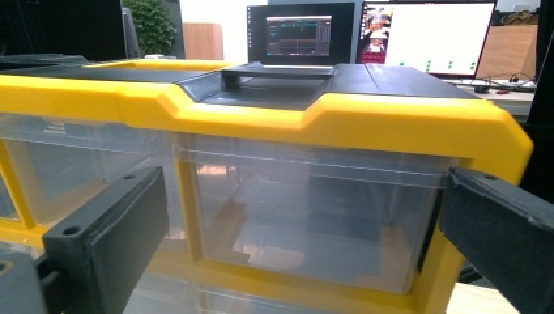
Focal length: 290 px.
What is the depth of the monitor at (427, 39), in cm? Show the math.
Actual size ≈ 60.8 cm
Endpoints: (358, 39), (485, 39)
Size in the image = 485 - 358 = 127 px
Distance = focal length × actual size / size in the image = 290 × 60.8 / 127 = 138.8 cm
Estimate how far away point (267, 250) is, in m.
0.150
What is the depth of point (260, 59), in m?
1.585
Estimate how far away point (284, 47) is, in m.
1.553
